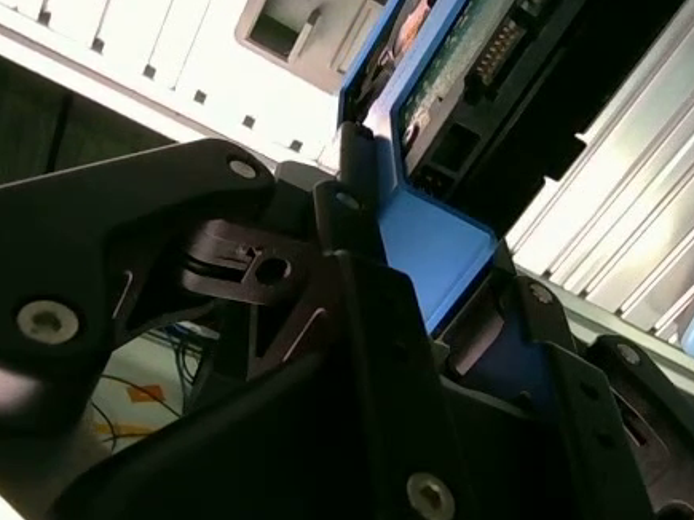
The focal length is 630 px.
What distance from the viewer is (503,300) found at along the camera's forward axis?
131mm

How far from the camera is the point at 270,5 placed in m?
0.424

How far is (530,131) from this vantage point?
0.129 metres

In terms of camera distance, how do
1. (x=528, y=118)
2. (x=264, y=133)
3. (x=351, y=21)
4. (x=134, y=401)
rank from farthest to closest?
(x=134, y=401)
(x=264, y=133)
(x=351, y=21)
(x=528, y=118)

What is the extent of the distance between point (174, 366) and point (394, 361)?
1.481 meters

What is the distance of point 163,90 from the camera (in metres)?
0.469

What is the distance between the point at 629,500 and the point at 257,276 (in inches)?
2.67

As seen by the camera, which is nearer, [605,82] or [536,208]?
[605,82]

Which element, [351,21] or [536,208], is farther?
[536,208]

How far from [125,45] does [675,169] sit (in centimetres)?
42.4

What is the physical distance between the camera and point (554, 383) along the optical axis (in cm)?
9.8

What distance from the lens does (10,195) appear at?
0.274 feet

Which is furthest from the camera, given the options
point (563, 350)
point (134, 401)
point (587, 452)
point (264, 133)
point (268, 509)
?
point (134, 401)

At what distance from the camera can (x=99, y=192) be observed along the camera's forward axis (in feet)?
0.300

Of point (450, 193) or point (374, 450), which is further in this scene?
point (450, 193)

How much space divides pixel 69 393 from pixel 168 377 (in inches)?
59.71

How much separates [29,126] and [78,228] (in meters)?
1.452

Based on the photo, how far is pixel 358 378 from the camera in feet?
0.257

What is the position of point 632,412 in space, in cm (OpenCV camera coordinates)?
(5.2, 2.8, 11.4)

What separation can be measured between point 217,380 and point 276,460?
1182 mm

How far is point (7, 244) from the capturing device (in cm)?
7.6

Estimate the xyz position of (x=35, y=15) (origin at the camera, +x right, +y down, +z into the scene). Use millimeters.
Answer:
(-220, -173, 443)

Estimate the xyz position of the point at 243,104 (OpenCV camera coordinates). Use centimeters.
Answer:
(-7.7, -11.6, 47.1)
